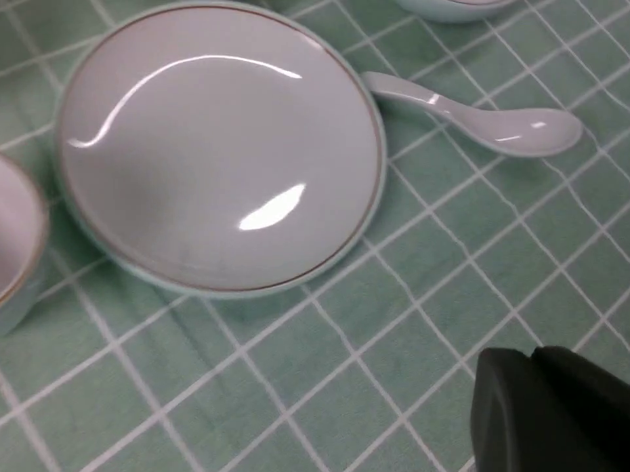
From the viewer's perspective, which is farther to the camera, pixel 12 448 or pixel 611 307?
pixel 611 307

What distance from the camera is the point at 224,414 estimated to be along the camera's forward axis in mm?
284

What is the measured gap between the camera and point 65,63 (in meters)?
0.335

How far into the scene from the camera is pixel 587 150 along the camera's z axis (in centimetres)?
42.3

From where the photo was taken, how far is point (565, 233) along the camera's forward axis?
0.388m

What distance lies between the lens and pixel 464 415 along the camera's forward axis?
0.319 metres

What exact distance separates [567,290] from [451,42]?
0.624 ft

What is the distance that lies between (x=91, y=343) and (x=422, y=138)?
9.27 inches

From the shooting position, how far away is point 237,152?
0.338 metres

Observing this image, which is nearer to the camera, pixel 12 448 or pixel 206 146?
pixel 12 448

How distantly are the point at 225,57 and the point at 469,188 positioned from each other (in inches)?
6.79

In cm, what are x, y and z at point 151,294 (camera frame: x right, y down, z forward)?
(-8.3, 3.0, 29.7)

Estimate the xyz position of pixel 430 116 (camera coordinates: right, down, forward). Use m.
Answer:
(0.077, -0.079, 0.397)

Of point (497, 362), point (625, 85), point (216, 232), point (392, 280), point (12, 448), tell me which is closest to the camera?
point (497, 362)

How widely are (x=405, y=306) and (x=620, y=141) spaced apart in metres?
0.224

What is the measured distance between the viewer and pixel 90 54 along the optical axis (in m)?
0.319

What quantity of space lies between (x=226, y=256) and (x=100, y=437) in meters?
0.104

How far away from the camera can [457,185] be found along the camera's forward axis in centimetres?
38.0

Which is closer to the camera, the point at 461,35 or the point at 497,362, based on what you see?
the point at 497,362

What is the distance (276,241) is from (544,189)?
193 mm

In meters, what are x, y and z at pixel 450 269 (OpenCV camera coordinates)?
(0.080, 0.020, 0.353)

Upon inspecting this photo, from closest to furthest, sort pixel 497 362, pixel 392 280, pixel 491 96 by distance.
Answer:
1. pixel 497 362
2. pixel 392 280
3. pixel 491 96

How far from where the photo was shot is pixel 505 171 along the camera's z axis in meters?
0.395
